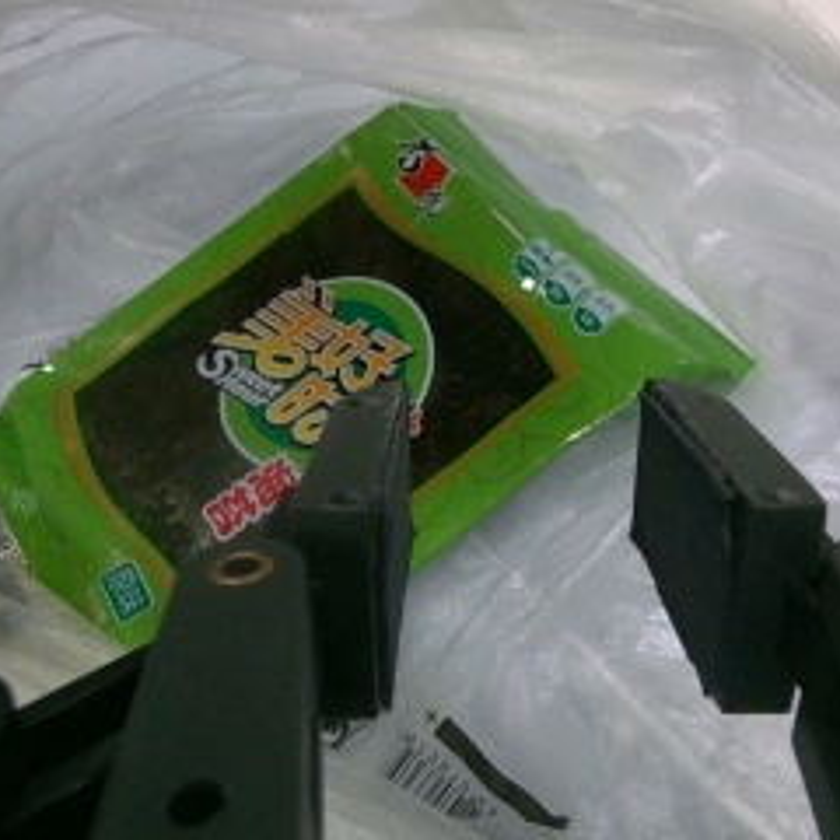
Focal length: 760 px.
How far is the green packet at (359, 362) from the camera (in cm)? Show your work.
True span ≈ 14.6 cm
Endpoints: (28, 559), (582, 231)
Span in the image = √((582 − 28)² + (559 − 231)²) = 644 px
Depth = focal length × true span / span in the image = 760 × 14.6 / 644 = 17.2 cm
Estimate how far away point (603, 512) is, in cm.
16.0
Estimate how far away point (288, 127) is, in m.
0.237
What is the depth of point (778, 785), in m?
0.129
